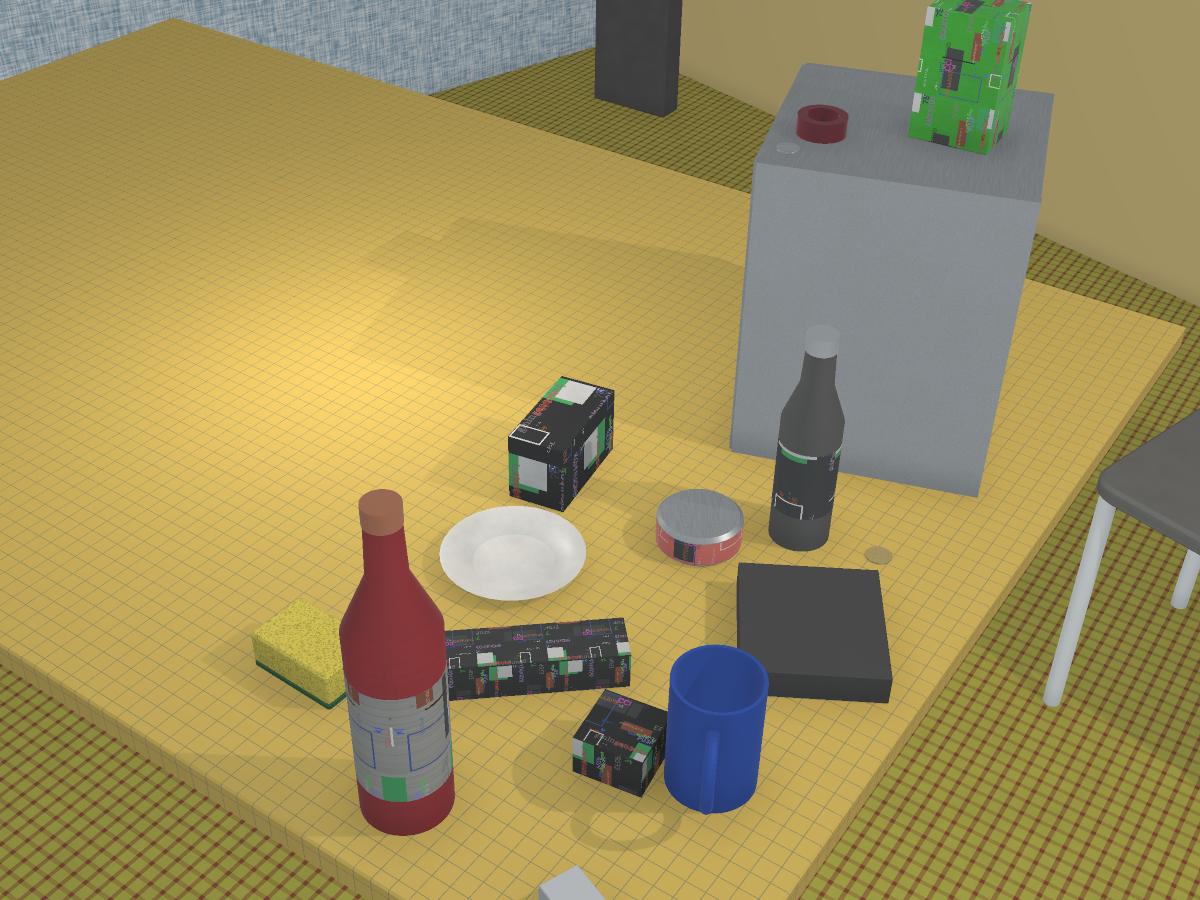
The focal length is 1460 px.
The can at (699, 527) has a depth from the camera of 1.39 meters.
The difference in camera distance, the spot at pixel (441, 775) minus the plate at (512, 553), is -0.29 meters.
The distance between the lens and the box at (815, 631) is 1.29 meters.
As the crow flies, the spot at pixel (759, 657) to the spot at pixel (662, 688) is 0.09 meters.
